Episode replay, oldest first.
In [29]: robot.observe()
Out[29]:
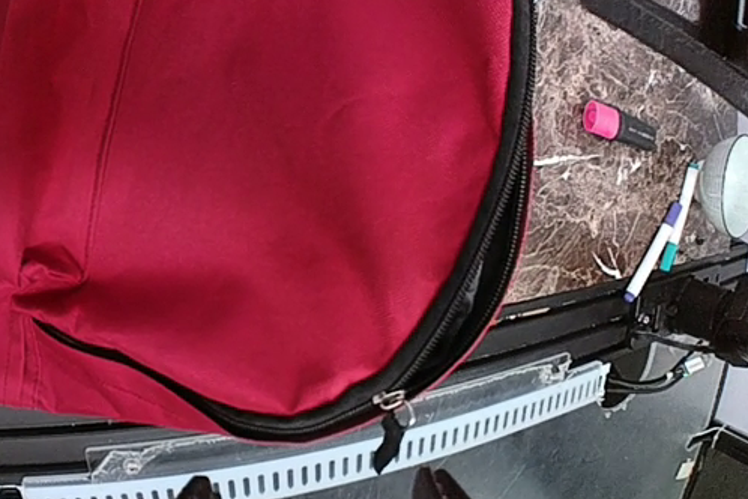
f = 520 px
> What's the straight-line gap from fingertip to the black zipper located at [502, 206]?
about 11.1 centimeters
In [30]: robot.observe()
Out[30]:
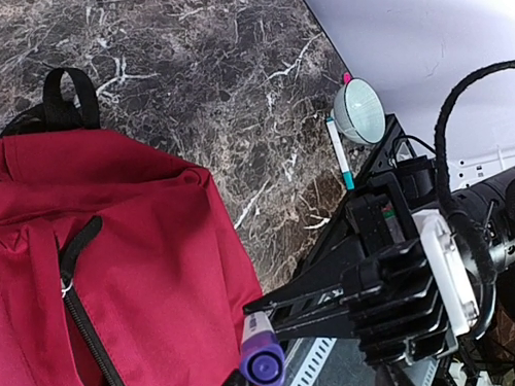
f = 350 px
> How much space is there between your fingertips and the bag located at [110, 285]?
about 15.5 centimeters
